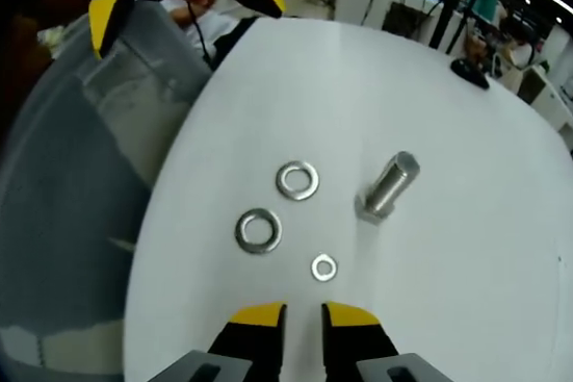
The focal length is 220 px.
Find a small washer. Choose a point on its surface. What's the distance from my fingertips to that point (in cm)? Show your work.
Where the fingertips would meet: at (303, 307), depth ≈ 12.5 cm
Small washer: at (324, 266), depth ≈ 15.4 cm
Forward = object depth - fingertip depth = 15.4 - 12.5 = 2.9 cm
Right of the fingertips ≈ 1.6 cm
Down from the fingertips ≈ -1.8 cm
Total distance = √(forward² + right² + down²) = √(2.9² + 1.6² + (-1.8)²) = 3.8 cm
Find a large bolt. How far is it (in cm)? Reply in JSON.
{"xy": [391, 187], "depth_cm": 12.8}
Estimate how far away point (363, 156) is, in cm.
19.4
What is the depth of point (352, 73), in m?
0.251
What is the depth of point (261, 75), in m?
0.243
